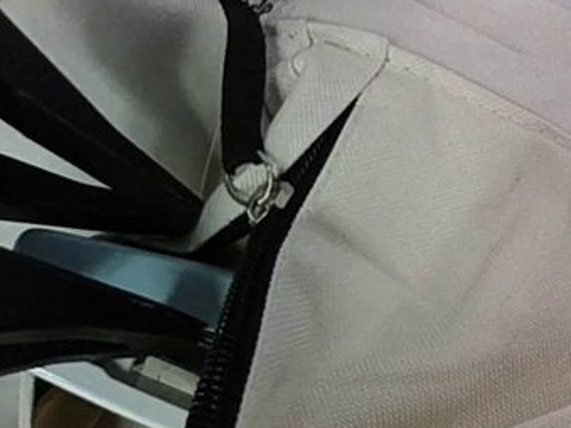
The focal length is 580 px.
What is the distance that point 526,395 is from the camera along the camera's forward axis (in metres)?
0.115

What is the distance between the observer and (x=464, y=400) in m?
0.112

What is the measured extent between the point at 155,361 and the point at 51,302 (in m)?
0.044

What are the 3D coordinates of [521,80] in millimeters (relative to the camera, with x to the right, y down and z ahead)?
(61, -34, 140)

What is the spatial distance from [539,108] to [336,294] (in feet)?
0.232

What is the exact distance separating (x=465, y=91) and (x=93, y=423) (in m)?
0.153

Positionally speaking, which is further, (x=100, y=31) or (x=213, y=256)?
(x=100, y=31)

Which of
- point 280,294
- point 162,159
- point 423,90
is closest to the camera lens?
point 280,294

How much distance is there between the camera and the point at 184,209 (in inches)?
5.76

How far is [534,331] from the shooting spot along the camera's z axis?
11.8 centimetres

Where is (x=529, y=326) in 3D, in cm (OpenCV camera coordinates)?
(5.4, 2.3, 11.8)

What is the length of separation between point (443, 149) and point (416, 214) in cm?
1.8

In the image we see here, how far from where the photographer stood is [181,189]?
14.5 cm

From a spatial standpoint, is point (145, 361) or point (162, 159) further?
point (162, 159)

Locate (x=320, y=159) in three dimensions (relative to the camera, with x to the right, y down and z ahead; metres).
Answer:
(0.008, -0.012, 0.128)

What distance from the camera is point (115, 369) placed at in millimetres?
140

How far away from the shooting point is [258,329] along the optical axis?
0.102 m

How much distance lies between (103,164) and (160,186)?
1.6 cm

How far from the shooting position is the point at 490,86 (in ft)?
0.448

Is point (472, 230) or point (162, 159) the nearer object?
point (472, 230)

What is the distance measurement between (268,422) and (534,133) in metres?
0.093

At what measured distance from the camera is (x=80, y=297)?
0.357 ft

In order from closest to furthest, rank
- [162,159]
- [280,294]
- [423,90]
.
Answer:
[280,294] → [423,90] → [162,159]
